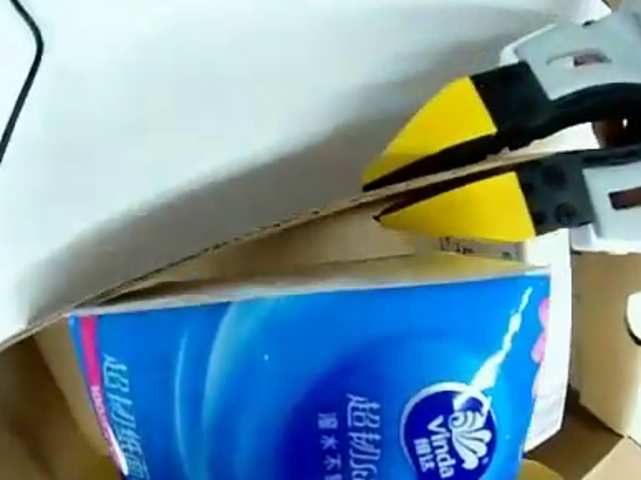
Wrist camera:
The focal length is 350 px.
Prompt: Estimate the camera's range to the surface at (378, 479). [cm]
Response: 5 cm

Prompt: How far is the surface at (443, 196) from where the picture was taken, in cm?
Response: 10 cm

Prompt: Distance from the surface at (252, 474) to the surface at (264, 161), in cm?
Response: 13 cm

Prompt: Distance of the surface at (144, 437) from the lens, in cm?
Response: 6 cm

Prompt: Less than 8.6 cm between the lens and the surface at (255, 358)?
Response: Yes

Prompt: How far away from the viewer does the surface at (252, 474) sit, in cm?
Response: 6 cm

